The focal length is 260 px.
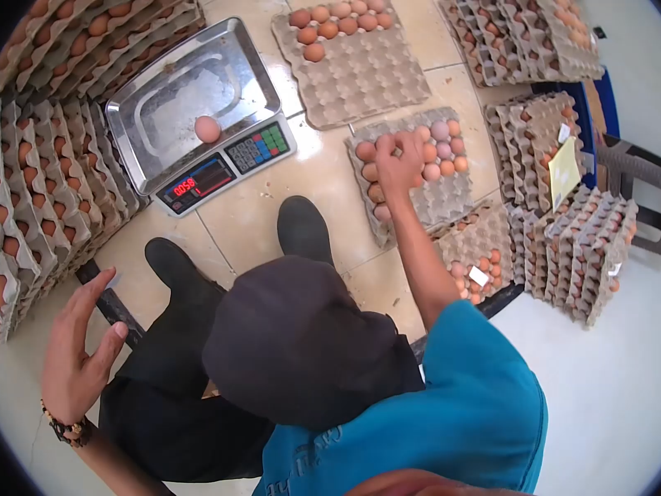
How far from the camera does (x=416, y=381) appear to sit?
11.80 inches

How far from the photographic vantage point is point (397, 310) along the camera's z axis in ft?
2.451

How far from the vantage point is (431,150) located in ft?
1.684

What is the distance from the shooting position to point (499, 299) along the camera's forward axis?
75.9cm

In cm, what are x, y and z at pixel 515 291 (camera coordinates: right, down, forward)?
(66.8, 16.4, 73.3)

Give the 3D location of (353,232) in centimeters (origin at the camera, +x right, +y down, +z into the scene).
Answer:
(5.7, -3.8, 62.3)

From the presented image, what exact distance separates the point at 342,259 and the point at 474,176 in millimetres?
455

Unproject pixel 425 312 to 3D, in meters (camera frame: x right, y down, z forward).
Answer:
(0.163, 0.112, 0.407)

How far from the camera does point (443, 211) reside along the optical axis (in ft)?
2.042

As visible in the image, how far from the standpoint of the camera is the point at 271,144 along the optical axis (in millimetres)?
464

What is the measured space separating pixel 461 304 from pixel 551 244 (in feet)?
1.473

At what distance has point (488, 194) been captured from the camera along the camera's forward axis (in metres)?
0.654

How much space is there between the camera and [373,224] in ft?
1.977

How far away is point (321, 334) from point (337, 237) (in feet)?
1.479

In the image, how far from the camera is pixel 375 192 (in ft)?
1.789

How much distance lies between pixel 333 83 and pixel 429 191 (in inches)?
14.18

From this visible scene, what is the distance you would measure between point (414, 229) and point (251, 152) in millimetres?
344
